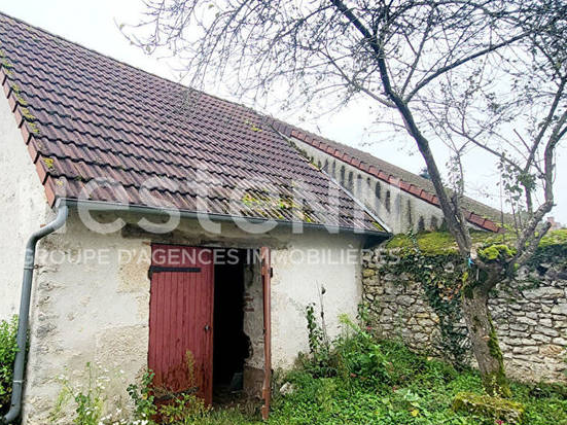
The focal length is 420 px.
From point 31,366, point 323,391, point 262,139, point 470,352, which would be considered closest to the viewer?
point 31,366

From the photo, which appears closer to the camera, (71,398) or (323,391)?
(71,398)

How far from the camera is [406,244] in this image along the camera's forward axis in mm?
7689

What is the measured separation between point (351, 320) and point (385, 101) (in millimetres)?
3849

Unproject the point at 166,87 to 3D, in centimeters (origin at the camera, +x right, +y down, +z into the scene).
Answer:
(-234, -243, 781)

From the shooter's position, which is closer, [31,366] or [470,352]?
[31,366]

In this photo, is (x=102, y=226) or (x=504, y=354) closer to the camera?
(x=102, y=226)

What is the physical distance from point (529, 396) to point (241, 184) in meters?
4.71

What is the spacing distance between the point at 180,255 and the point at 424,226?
4704mm

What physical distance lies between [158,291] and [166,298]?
0.50ft

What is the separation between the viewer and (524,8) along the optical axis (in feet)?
17.1

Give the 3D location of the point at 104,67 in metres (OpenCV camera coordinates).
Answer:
(-3.21, -2.58, 6.91)

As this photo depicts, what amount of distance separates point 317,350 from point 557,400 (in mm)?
2946

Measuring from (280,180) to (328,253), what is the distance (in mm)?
1477

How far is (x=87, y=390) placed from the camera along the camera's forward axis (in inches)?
154

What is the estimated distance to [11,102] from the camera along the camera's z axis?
4.35 meters

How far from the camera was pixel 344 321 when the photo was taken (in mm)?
7267

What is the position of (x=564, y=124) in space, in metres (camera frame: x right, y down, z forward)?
(3.17, -1.03, 5.55)

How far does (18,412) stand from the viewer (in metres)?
3.48

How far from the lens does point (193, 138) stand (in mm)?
6540

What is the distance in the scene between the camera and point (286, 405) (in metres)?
5.53

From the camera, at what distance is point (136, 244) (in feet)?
14.6

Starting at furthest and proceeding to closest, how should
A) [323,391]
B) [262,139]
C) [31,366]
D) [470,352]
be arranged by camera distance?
[262,139] → [470,352] → [323,391] → [31,366]
